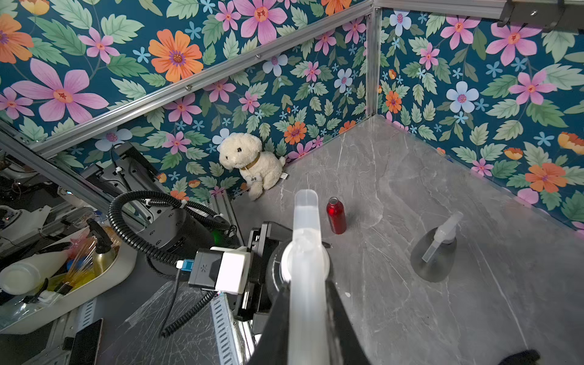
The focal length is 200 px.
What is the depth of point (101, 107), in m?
0.514
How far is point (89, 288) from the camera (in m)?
0.607
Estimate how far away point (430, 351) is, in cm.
40.8
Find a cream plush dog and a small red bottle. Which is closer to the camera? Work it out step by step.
Cream plush dog: at (249, 161), depth ≈ 70.0 cm
Small red bottle: at (337, 214), depth ≈ 54.1 cm
Comparison: 54.1 < 70.0
Closer: small red bottle
